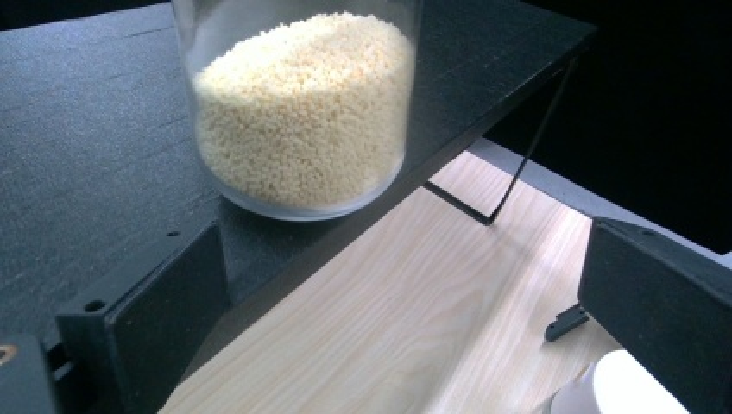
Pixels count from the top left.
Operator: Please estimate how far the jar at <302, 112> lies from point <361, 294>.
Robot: about 10.0 in
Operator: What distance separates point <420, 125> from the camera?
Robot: about 6.0 in
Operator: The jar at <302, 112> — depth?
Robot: about 3.6 in
